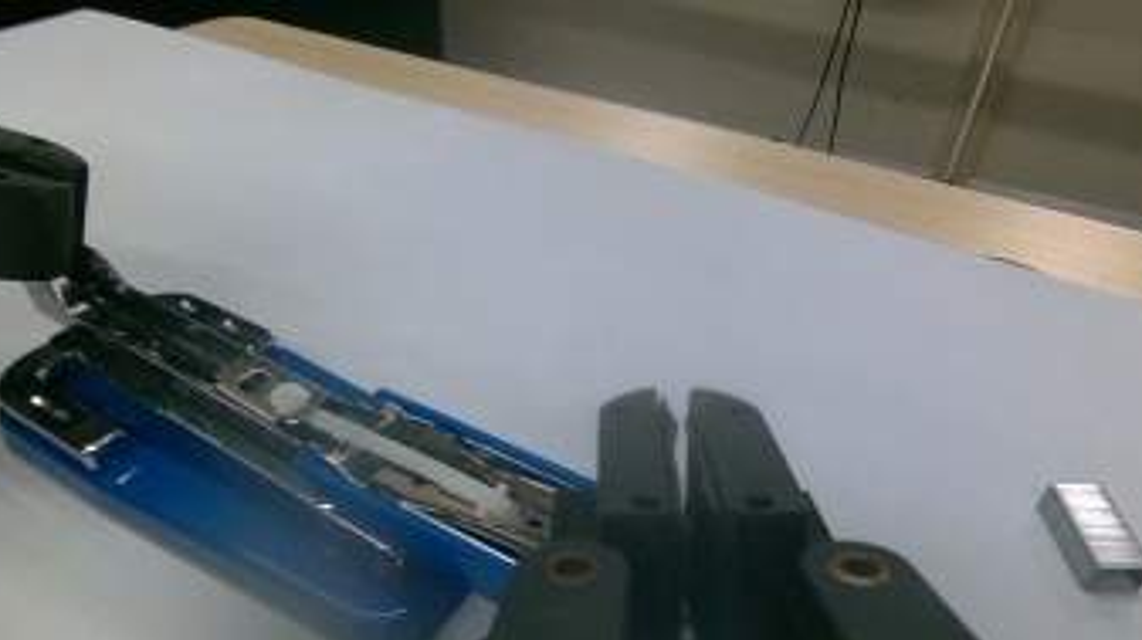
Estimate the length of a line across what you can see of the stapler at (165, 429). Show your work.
Real span: about 5.9 cm
Edge pixels: (114, 512), (237, 317)
Apparent span = sqrt((237 - 114)^2 + (512 - 317)^2) = 231 px
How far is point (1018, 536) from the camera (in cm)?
16.9
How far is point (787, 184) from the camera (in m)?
0.34
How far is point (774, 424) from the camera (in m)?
0.20
